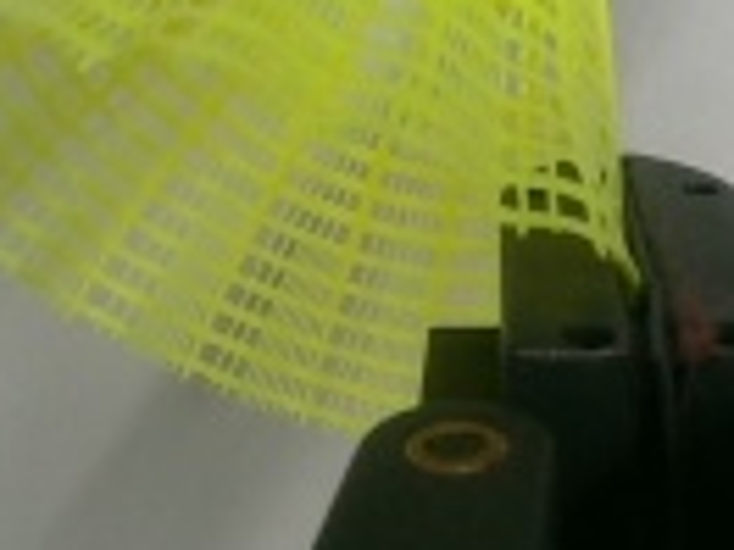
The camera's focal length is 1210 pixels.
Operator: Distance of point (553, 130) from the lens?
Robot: 4.9 inches
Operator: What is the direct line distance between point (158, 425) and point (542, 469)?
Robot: 3.7 inches
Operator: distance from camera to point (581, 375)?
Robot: 3.4 inches
